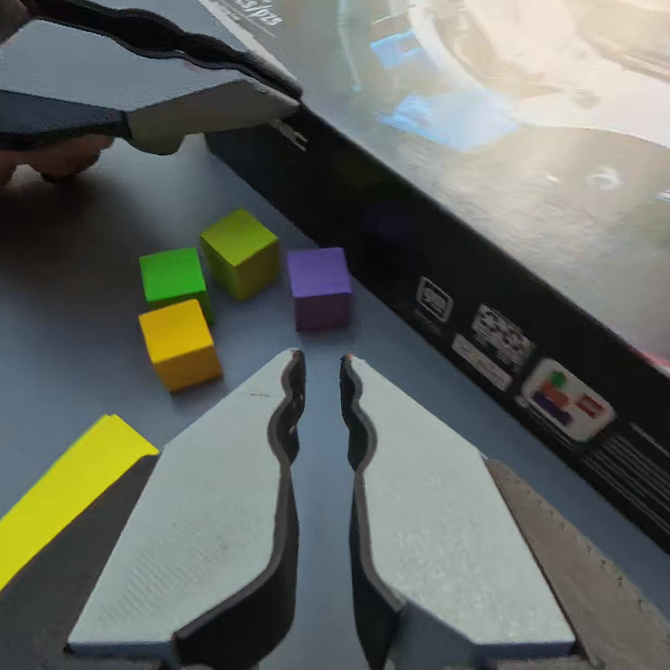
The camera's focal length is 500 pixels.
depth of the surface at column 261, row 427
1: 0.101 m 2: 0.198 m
1
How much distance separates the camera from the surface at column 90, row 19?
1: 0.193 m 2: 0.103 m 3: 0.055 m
1
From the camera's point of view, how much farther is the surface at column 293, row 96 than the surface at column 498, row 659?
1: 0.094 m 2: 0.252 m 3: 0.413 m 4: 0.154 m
4
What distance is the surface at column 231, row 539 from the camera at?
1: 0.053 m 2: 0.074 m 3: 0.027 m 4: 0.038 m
2
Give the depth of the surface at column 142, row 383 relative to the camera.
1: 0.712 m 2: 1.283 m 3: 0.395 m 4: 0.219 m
4
